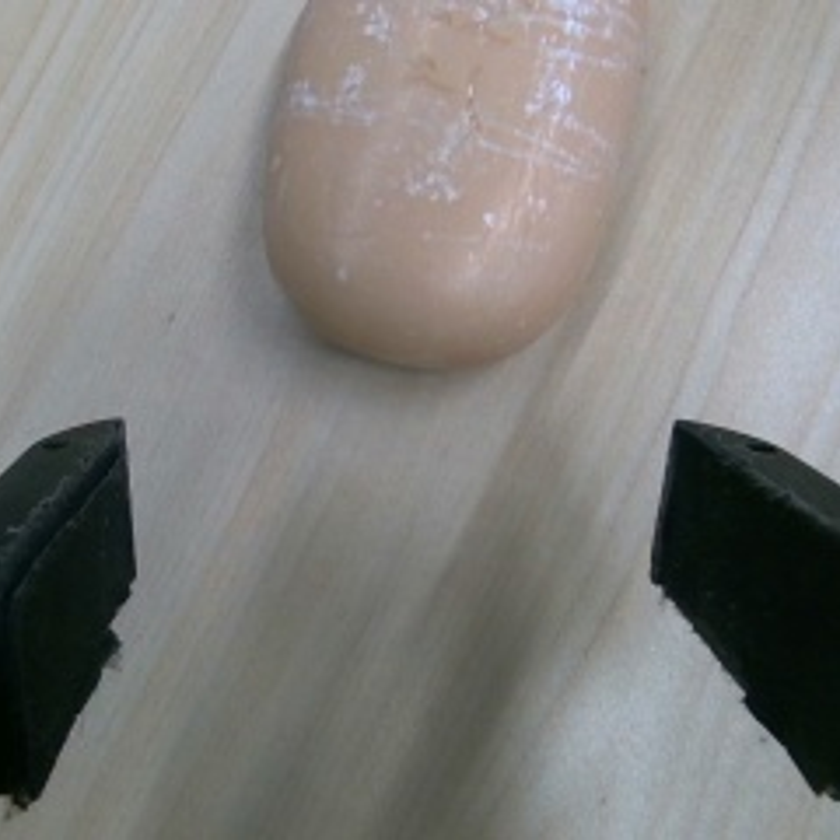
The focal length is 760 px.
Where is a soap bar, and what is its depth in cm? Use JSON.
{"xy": [453, 166], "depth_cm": 11.5}
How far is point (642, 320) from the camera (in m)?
0.136
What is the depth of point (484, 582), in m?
0.133
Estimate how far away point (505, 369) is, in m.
0.137
